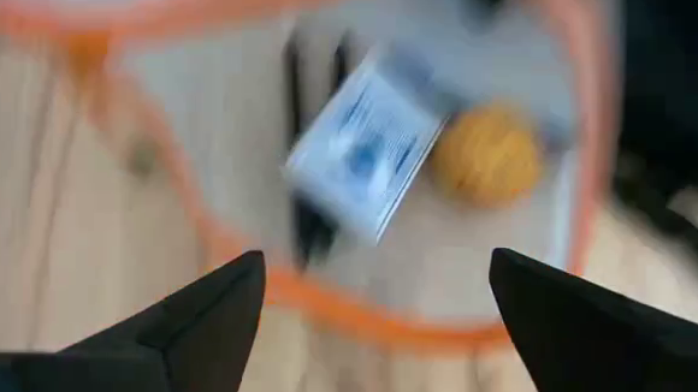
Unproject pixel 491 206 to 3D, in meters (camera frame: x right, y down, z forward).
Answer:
(0.096, 0.007, 0.264)

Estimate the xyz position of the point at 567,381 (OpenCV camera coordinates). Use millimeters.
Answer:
(44, 37, 78)

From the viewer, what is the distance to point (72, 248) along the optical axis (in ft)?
0.632

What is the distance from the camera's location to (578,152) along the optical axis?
0.299 meters

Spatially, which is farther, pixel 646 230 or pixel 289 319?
pixel 646 230

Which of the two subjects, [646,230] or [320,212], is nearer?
[320,212]

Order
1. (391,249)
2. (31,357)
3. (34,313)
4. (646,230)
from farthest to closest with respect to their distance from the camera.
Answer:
(646,230), (391,249), (34,313), (31,357)

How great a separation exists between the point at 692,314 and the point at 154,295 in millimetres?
379

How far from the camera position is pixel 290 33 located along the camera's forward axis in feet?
0.823

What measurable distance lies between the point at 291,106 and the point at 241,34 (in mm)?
55

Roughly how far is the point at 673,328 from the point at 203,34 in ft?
0.827

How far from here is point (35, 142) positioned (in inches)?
7.75

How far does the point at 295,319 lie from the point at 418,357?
7.8cm

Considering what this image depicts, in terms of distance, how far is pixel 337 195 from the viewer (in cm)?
21.7

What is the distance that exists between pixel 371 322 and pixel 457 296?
0.198 ft

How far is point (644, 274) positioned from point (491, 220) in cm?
13.6

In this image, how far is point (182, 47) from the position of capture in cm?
22.9

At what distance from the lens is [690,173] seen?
11.43 inches

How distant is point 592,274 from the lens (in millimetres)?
280

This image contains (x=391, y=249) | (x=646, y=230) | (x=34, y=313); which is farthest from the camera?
(x=646, y=230)

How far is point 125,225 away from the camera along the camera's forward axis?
0.202m

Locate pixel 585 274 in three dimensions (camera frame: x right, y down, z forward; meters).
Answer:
(0.169, 0.056, 0.279)

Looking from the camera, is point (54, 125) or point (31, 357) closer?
point (31, 357)
